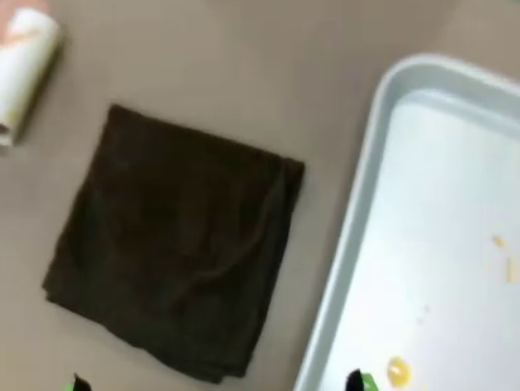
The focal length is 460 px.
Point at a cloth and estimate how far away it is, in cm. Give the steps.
Position in the image: (176, 236)
Endpoints: (138, 347), (209, 133)
Size in the image = sqrt((209 - 138)^2 + (347 - 133)^2) = 225 px
True size: about 16.5 cm
Depth = focal length * true size / size in the image = 460 * 16.5 / 225 = 33.7 cm
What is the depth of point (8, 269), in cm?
35.6
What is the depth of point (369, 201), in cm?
30.5
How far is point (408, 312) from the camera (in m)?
0.294
